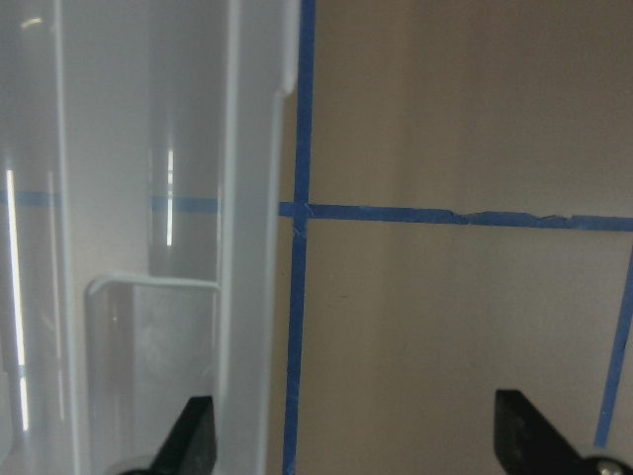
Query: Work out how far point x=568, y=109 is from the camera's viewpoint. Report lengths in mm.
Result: 300mm
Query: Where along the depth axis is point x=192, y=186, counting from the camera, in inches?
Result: 12in
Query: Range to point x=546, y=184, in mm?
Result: 310mm
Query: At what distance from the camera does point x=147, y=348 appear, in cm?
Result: 33cm
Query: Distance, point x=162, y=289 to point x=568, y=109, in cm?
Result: 30cm
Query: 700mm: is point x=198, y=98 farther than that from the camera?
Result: No
